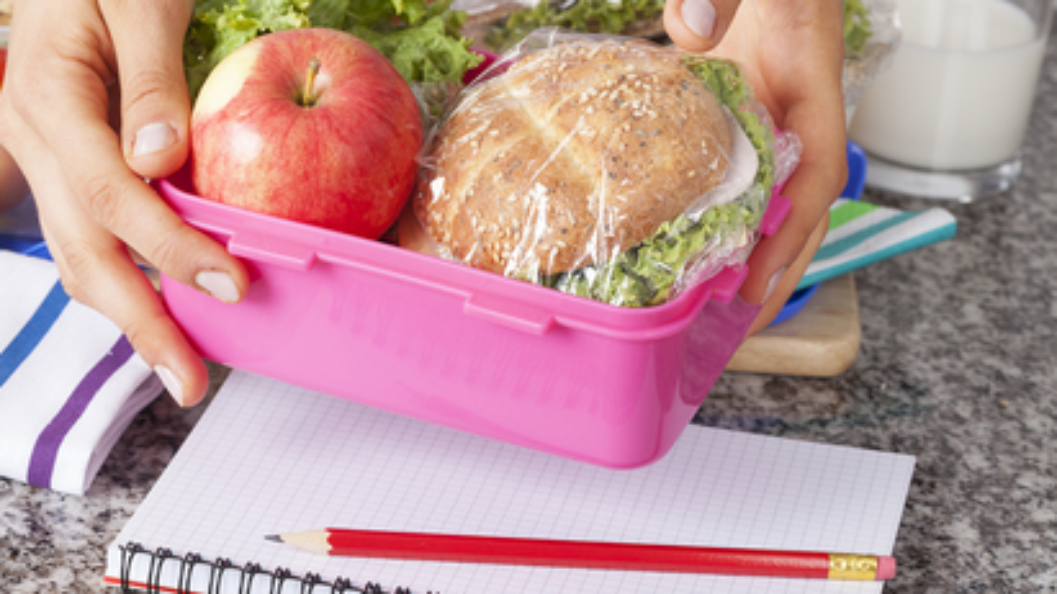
(1) Length of the straight line joining point (x=497, y=538) and the spiral notebook at (x=523, y=495)?
A: 31 millimeters
B: 98 millimeters
C: 18 millimeters
D: 56 millimeters
Solution: A
(2) Roughly how far is the curly lettuce at (x=333, y=1) from the red pencil at (x=592, y=554) in the actual scene?
A: 199 millimeters
B: 425 millimeters
Solution: A
(3) Tell me how far into the scene the pink lunch box sits, measured from the camera.
A: 532 millimeters
B: 320 millimeters
C: 192 millimeters
D: 116 millimeters
Solution: A
(4) Which of point (x=273, y=245) and the curly lettuce at (x=333, y=1) is at the front, depth-wise?
A: point (x=273, y=245)
B: the curly lettuce at (x=333, y=1)
Solution: A
(5) Let me know the depth of the red pencil.
A: 931 millimeters
B: 333 millimeters
C: 199 millimeters
D: 557 millimeters
Solution: D
